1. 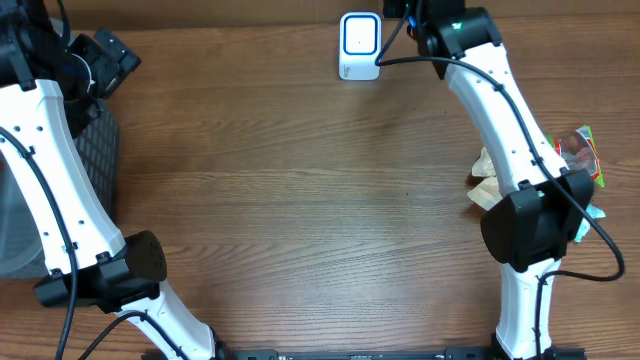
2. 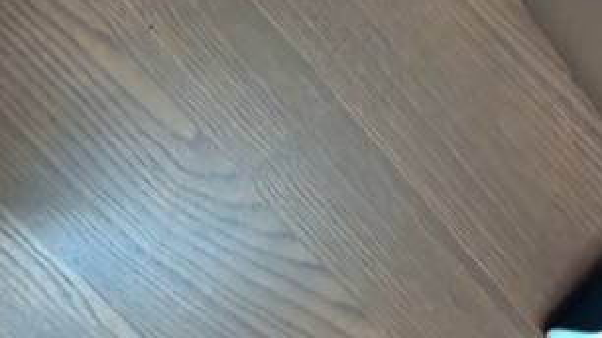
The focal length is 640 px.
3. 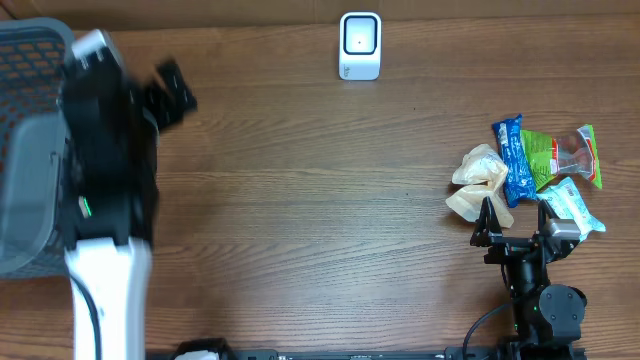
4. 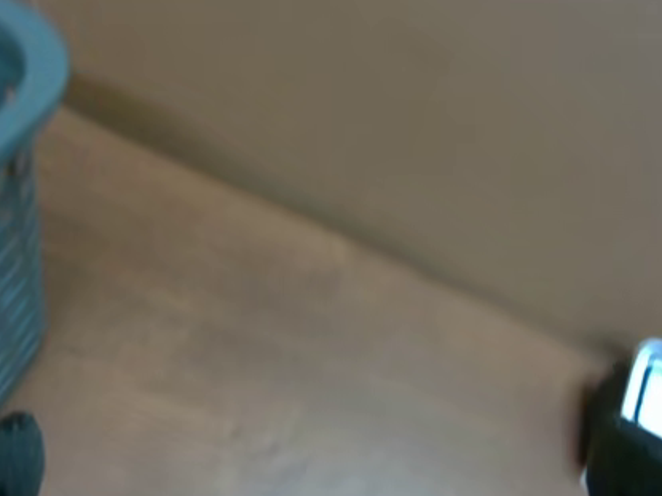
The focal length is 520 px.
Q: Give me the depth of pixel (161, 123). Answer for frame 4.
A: 61.0 cm
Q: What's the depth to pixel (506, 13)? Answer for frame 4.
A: 40.6 cm
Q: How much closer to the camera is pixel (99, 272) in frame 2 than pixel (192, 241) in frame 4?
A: 15.1 cm
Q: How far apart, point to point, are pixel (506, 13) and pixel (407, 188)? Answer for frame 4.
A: 19.4 cm
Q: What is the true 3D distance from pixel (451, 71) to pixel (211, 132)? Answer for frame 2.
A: 19.3 cm
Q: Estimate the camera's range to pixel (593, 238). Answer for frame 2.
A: 57.8 cm
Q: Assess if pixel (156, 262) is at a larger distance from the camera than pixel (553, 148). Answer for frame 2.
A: nope
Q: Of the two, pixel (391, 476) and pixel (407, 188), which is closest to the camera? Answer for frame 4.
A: pixel (391, 476)
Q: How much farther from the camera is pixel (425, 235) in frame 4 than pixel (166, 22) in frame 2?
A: 17.4 cm
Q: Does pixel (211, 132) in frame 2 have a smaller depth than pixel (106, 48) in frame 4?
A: yep
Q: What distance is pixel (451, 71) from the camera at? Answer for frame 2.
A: 50.9 cm
